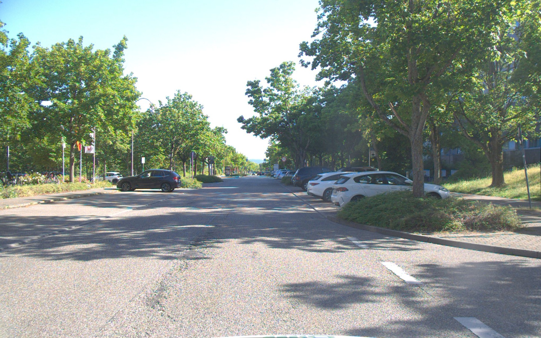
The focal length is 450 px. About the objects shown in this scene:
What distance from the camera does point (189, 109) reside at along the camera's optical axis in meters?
59.3

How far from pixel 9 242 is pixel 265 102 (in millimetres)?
39746

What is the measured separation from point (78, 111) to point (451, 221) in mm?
22789

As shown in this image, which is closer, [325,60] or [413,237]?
[413,237]

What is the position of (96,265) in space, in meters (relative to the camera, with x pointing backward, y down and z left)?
(-7.53, 1.56, 2.95)

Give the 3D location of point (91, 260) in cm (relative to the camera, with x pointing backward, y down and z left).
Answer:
(-789, 155, 318)

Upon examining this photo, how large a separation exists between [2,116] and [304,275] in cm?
1970

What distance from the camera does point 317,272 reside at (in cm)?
708

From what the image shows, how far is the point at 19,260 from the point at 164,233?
3757 millimetres

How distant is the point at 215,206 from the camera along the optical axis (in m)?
19.9

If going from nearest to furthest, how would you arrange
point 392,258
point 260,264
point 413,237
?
1. point 260,264
2. point 392,258
3. point 413,237

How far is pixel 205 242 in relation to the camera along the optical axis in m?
9.95

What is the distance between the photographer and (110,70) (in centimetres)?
2741

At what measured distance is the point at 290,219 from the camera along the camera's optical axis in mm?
14827

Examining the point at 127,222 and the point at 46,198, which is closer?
the point at 127,222

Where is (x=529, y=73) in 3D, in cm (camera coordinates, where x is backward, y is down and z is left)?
(-1491, -291, -833)

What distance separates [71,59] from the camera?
26.3 meters

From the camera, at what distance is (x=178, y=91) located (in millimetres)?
60726

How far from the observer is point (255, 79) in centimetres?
4890

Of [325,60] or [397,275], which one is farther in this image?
[325,60]

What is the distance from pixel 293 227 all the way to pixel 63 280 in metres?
7.22

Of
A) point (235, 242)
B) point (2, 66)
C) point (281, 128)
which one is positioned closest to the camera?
point (235, 242)

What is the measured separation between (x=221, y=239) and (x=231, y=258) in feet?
7.14
